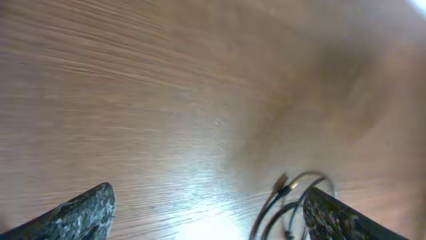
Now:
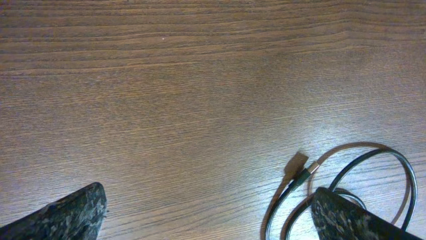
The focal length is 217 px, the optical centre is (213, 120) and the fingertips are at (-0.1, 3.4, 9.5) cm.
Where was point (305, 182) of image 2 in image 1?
[283, 196]
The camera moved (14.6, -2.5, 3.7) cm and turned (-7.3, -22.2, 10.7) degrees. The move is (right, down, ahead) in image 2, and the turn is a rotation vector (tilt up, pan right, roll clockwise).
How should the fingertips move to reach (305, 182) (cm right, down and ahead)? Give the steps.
Match in image 1: (283, 196)
Lens distortion: small
Without the rotation = (283, 196) rotated by (7.3, 22.2, -10.7) degrees = (405, 155)
Parallax in x = 405 - 305 = 100 px
Pixels from centre = 405 - 213 = 192 px
Depth = (focal length × move right - pixels from centre × move ahead) / parallax = (217 × 14.6 - 192 × 3.7) / 100 = (3168.2 - 710.4) / 100 = 2457.8 / 100 = 24.6 cm
Right of the camera = (x - centre x) × depth / focal length = (305 - 213) × 24.6 / 217 = 10.4 cm
Down from the camera = (y - centre y) × depth / focal length = (182 - 120) × 24.6 / 217 = 7.0 cm
From the fingertips = (right, down, depth) - fingertips = (10.4, 7.0, 24.6) - (-0.1, 3.4, 9.5) = (10.5, 3.6, 15.1) cm
Between the fingers? no
